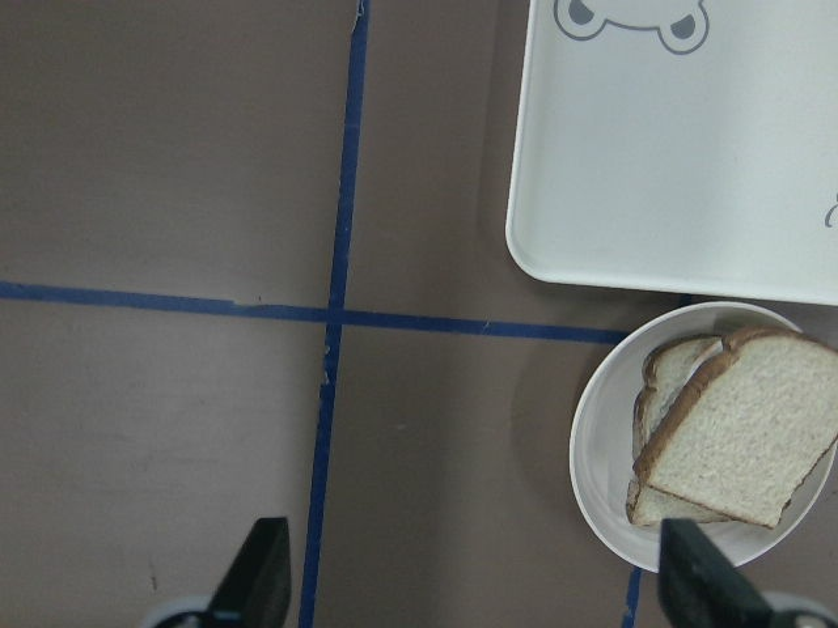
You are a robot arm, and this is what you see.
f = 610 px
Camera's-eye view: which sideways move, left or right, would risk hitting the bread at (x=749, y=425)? right
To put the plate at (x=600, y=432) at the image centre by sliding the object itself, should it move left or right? left
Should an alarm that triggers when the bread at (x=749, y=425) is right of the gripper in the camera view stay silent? no
